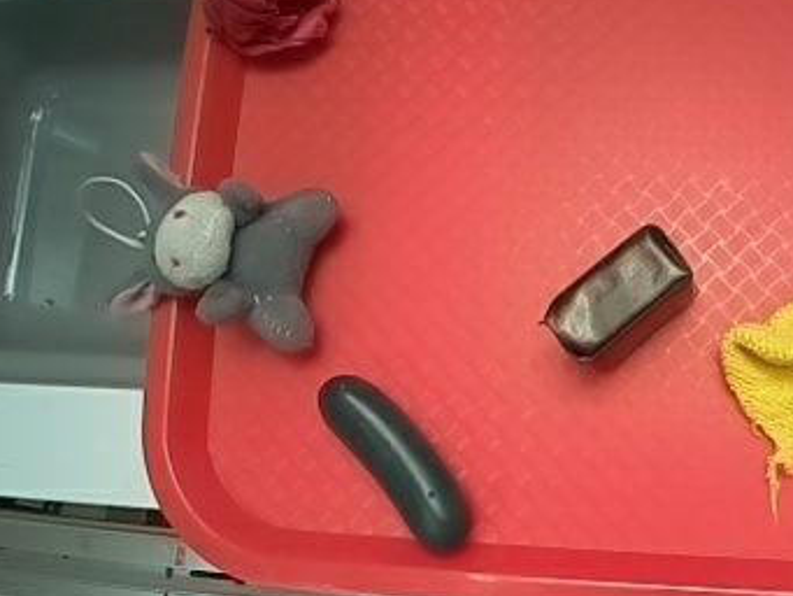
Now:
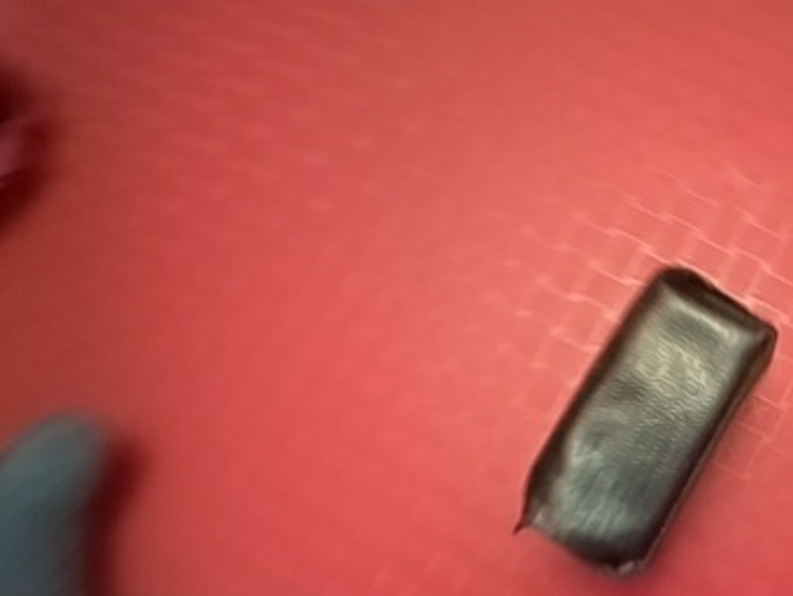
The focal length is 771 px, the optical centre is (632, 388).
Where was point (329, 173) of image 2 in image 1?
[498, 103]
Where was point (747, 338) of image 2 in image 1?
[677, 272]
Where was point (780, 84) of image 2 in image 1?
[770, 138]
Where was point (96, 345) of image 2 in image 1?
[337, 156]
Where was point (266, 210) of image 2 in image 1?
[456, 112]
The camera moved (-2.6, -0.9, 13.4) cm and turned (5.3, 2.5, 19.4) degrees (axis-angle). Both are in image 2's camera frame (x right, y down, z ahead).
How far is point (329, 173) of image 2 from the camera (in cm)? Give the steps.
Same point in image 1: (498, 103)
Lens distortion: small
With the camera's turn undone = (498, 103) rotated by (-5.3, -2.5, -19.4) degrees = (393, 242)
Parallax in y = 242 − 173 = 69 px
Pixels from centre = 242 − 388 = -146 px
Depth = (focal length × move down − pixels from centre × move ahead) ÷ parallax = (771 × (-0.9) − (-146) × 13.4) ÷ 69 = (-693.9 − (-1956.4)) ÷ 69 = 1262.5 ÷ 69 = 18.3 cm
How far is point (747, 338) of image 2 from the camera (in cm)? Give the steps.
Same point in image 1: (677, 272)
Lens distortion: small
With the camera's turn undone = (677, 272) rotated by (-5.3, -2.5, -19.4) degrees = (615, 340)
Parallax in x = 615 − 747 = -132 px
Pixels from centre = 615 − 632 = -17 px
Depth = (focal length × move right − pixels from centre × move ahead) ÷ parallax = (771 × (-2.6) − (-17) × 13.4) ÷ (-132) = (-2004.6 − (-227.8)) ÷ (-132) = -1776.8 ÷ (-132) = 13.5 cm
